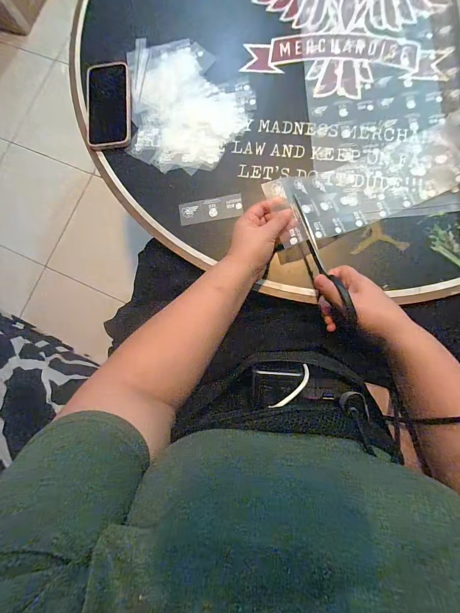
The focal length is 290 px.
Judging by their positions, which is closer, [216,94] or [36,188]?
[216,94]

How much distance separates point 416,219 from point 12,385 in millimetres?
1016

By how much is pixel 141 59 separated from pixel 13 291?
1.569m

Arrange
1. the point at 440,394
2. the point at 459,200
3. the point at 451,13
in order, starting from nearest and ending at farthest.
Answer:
the point at 440,394 < the point at 459,200 < the point at 451,13

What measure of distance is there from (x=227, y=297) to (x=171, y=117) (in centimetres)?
35.4

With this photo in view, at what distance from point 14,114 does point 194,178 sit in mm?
1502

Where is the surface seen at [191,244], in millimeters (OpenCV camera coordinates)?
(-63, -100, 467)

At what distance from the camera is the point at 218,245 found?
459mm

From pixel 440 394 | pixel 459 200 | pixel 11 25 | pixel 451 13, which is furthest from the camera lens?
pixel 11 25

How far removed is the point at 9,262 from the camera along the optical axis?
1.594 metres

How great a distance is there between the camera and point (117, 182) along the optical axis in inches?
19.33

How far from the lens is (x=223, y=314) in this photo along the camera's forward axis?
0.365m

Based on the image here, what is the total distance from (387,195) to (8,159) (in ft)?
5.162

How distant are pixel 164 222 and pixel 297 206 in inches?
8.36

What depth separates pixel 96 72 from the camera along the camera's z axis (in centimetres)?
50.9

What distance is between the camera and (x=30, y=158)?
135.3 cm

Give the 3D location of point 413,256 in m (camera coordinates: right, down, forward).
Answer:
(0.272, -0.074, 0.429)

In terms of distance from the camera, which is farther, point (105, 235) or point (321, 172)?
point (105, 235)

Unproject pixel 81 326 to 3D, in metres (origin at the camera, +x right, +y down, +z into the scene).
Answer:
(-0.549, 0.075, 1.069)

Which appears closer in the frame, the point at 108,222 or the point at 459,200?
the point at 459,200

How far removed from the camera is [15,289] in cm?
162.7

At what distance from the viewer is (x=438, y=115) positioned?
0.449 metres

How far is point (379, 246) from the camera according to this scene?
0.439 metres
